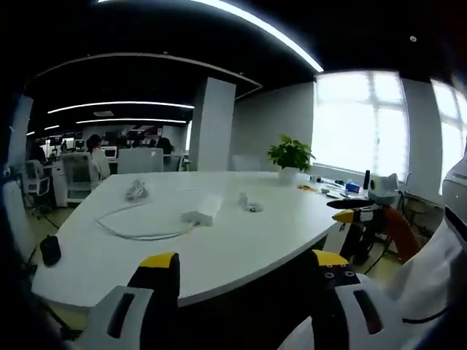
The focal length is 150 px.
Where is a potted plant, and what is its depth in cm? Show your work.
Position in the image: (291, 157)
Opposite edges: (274, 146), (304, 172)
Size in pixels = √((304 − 274)² + (172 − 146)²) = 40 px
Physical size ≈ 30.5 cm
Depth = focal length × physical size ÷ size in pixels = 150 × 30.5 ÷ 40 = 114.4 cm
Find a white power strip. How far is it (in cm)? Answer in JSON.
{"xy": [199, 217], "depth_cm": 39.6}
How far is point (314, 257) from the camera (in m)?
0.09
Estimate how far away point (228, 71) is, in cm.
247.3
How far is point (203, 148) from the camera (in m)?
2.98
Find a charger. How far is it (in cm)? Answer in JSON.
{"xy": [249, 203], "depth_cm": 59.0}
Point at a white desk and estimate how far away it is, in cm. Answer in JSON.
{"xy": [219, 251], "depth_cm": 28.6}
